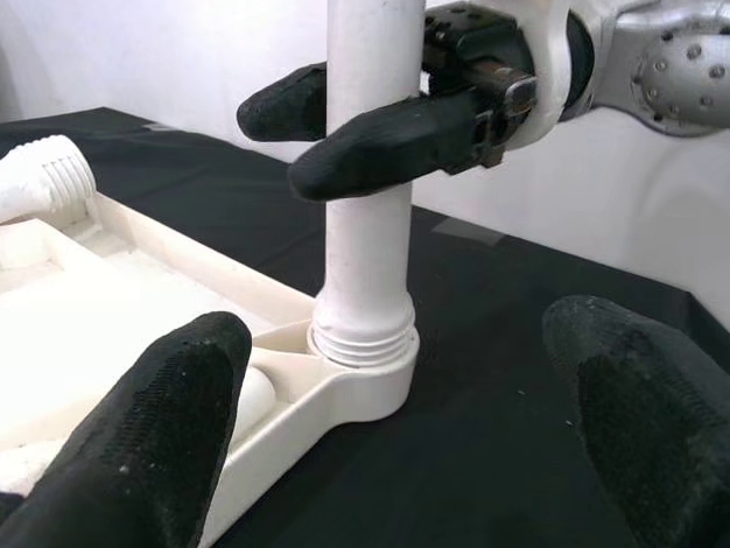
Prompt: What is the true 3D distance from pixel (567, 70) to the socket at (383, 394), in cm? Reply in plain English.
Response: It comes to 17.0 cm.

Prompt: Between the socket at (383, 394) and pixel (668, 63), which is at greater depth? Reply in plain English.
Response: The socket at (383, 394) is deeper.

Prompt: Measure how far pixel (68, 74) and pixel (385, 328) are from each other. In cm, please. Reply in plain English.
Response: About 89.6 cm apart.

Prompt: Is pixel (68, 74) or is pixel (569, 23) the farther one from the camera? Reply in plain English.
Response: Pixel (68, 74), by depth.

Prompt: At what distance from the camera does pixel (385, 328) appear, in cm? Reply in plain English.
Response: 23.5 cm.

Prompt: Please determine how far apart pixel (132, 456) and pixel (668, 63) are. In cm, please. Reply in plain English.
Response: ~24.1 cm

